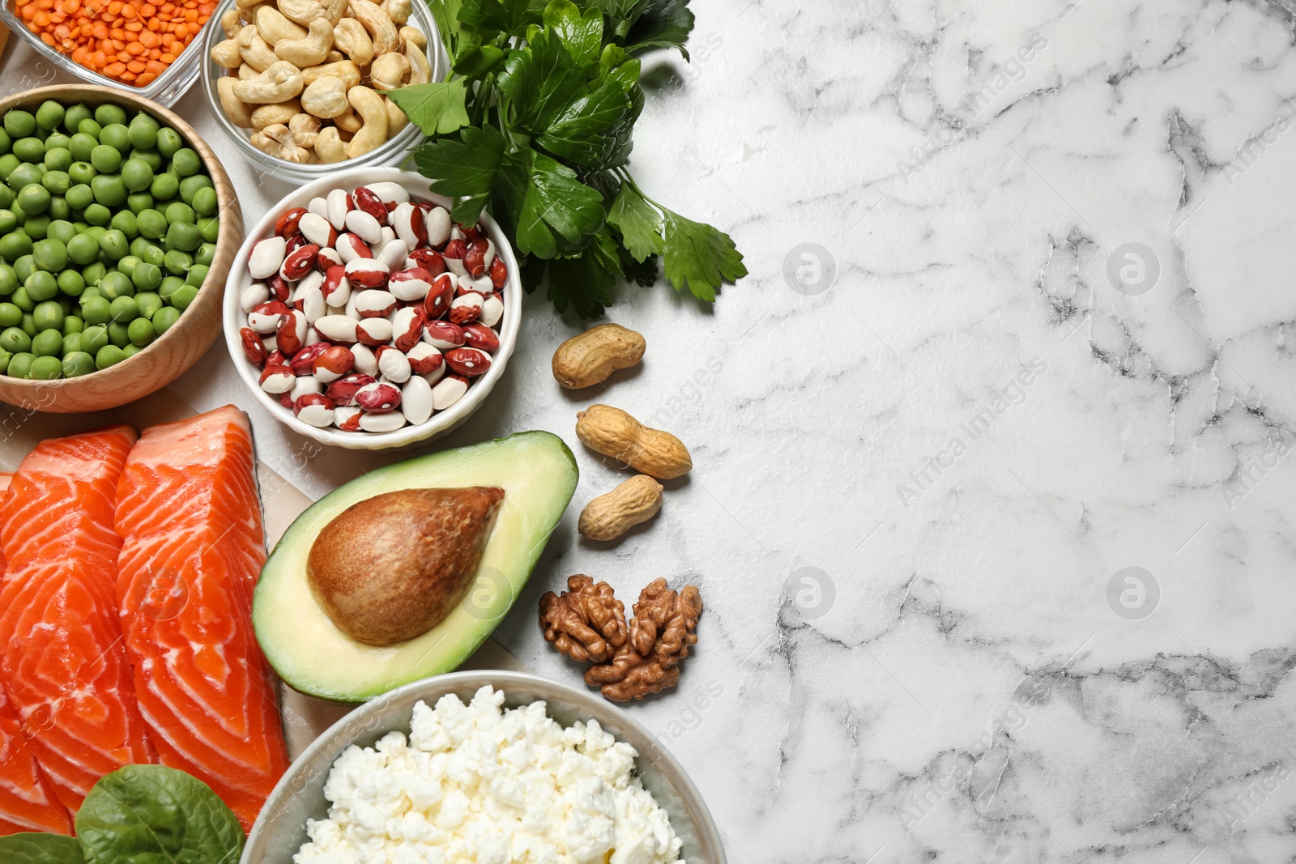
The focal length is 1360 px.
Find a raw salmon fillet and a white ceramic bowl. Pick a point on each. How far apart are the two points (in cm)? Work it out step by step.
Raw salmon fillet: at (198, 604), depth ≈ 40.3 cm
White ceramic bowl: at (402, 433), depth ≈ 40.2 cm
Difference across the image ≈ 7.9 cm
Depth difference = 40.3 - 40.2 = 0.1 cm
Distance = √(difference across the image² + depth difference²) = √(7.9² + 0.1²) = 7.9 cm
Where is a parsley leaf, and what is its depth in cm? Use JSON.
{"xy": [699, 257], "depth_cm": 43.4}
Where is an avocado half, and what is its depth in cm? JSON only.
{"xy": [483, 600], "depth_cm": 39.8}
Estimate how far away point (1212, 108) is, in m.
0.465
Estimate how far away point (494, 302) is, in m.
0.410
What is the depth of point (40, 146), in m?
0.414
